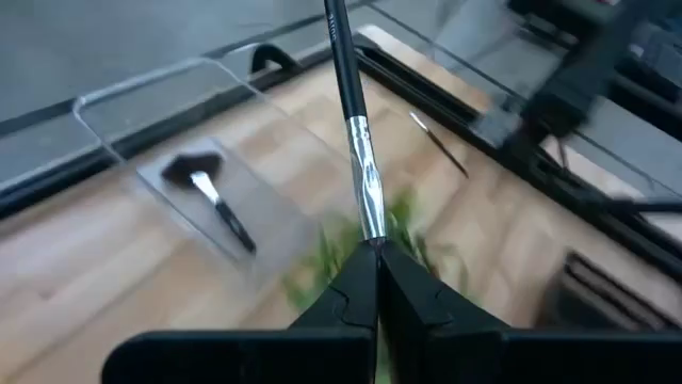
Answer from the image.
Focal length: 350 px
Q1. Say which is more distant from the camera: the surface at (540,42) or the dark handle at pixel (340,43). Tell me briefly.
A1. Looks like the surface at (540,42).

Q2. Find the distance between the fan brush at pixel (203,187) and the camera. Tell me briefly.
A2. 38.4 centimeters or so.

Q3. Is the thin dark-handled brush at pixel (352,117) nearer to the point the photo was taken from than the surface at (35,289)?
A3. yes

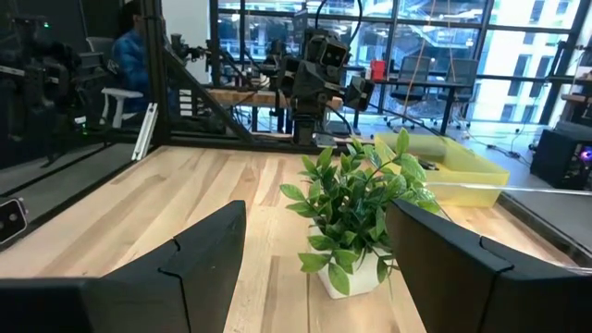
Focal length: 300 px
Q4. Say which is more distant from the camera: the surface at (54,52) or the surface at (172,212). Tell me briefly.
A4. Looks like the surface at (54,52).

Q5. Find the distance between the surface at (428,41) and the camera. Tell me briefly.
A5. 444.0 centimeters or so.

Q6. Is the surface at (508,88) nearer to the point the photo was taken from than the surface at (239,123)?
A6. no

